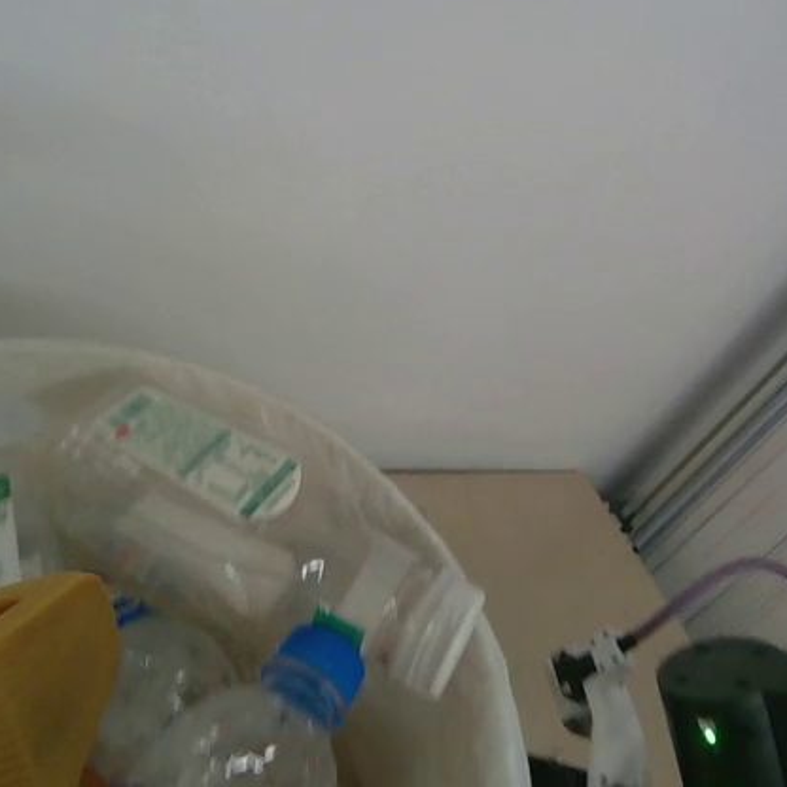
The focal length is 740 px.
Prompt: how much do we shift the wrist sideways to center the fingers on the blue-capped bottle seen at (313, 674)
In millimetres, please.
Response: left by 49 mm

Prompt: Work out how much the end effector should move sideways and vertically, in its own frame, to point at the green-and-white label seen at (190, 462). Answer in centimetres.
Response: left by 9.9 cm, down by 8.4 cm

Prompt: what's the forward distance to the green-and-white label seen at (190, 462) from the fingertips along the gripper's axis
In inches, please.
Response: 5.6 in

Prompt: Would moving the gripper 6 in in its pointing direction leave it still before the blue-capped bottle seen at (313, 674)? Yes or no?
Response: no

